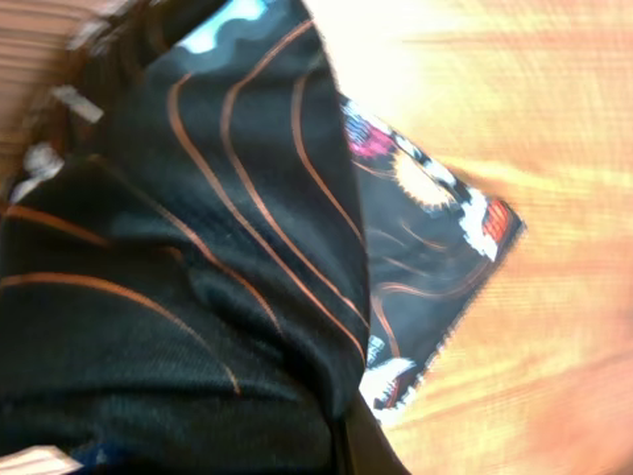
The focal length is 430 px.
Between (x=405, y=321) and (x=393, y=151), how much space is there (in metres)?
0.109

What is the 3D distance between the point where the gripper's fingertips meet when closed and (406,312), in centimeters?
18.9

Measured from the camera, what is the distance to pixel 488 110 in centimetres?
25.8

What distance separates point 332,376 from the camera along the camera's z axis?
0.079 metres

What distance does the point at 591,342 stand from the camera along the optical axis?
0.381 meters

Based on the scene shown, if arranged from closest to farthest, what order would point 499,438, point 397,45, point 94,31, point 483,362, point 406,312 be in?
point 94,31
point 397,45
point 406,312
point 483,362
point 499,438

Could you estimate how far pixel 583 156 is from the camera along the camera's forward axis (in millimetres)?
298

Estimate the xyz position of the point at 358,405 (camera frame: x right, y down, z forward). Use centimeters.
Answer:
(0.7, 2.9, 7.5)

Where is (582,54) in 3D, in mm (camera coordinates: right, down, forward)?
(167, -115, 266)

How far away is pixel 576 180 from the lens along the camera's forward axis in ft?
0.995

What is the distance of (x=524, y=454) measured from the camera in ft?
1.345

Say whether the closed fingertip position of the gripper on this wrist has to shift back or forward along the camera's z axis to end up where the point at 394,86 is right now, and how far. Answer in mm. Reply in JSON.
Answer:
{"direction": "forward", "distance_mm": 137}

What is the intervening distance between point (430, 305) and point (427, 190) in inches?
2.98

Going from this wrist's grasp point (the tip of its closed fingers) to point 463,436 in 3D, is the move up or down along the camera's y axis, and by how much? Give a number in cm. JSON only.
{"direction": "down", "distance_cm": 13.7}

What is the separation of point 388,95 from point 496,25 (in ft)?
0.248

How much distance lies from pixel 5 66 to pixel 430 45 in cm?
20.0

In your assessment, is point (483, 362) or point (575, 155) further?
point (483, 362)

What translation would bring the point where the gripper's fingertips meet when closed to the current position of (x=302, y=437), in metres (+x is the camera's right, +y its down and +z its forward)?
(-0.002, -0.003, -0.028)

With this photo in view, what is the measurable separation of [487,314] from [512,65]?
6.90 inches

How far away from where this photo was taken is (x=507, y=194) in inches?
11.28

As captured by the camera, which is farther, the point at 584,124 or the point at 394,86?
the point at 584,124

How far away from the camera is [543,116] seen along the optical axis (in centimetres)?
27.4

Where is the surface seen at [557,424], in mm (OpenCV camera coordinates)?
(234, 182, 411)

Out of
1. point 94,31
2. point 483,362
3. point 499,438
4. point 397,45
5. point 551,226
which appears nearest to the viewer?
point 94,31

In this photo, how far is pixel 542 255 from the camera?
31.9cm

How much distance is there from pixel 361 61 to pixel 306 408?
7.62 inches

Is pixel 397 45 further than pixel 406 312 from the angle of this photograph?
No
